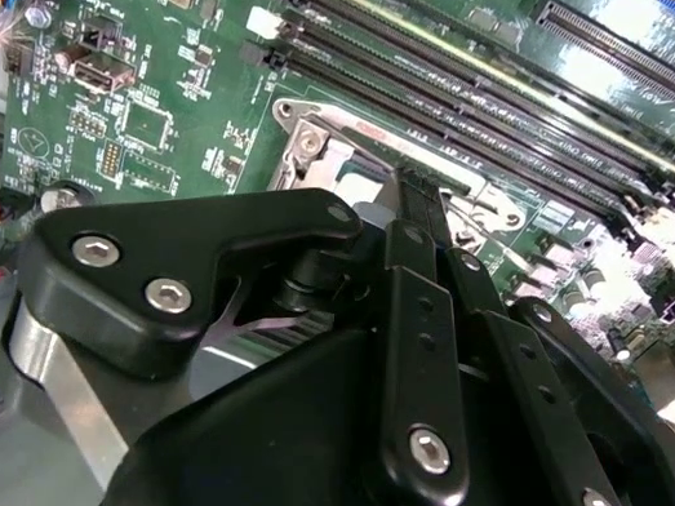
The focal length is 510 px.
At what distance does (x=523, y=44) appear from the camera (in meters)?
0.157

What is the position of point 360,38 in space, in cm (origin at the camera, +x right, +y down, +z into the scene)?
(0.8, -6.9, 16.2)

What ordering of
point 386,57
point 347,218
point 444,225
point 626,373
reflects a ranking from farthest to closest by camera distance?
point 626,373
point 386,57
point 444,225
point 347,218

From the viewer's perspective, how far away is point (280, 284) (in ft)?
0.365

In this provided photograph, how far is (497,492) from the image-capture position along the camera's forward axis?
7.1 cm

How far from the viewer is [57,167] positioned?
0.681ft

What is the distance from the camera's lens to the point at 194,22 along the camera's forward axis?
0.168 meters

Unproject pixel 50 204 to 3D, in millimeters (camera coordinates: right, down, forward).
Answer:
(-116, -20, 210)

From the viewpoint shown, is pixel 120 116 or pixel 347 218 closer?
pixel 347 218

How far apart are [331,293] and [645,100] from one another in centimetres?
13.0

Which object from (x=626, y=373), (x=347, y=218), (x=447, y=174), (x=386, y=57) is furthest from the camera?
(x=626, y=373)

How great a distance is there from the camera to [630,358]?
0.224m

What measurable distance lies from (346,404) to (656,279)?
180mm

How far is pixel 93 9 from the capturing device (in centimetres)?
17.0

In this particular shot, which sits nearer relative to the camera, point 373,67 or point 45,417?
point 45,417

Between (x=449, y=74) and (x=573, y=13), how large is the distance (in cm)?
4.0

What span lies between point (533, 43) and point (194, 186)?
0.134m

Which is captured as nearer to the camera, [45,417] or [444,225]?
[45,417]

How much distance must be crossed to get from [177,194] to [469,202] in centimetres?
11.5

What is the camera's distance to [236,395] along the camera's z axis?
69 mm

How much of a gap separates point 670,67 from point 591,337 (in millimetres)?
119

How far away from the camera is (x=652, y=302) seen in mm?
201

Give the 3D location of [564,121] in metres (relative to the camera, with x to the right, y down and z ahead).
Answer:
(0.077, -0.044, 0.167)
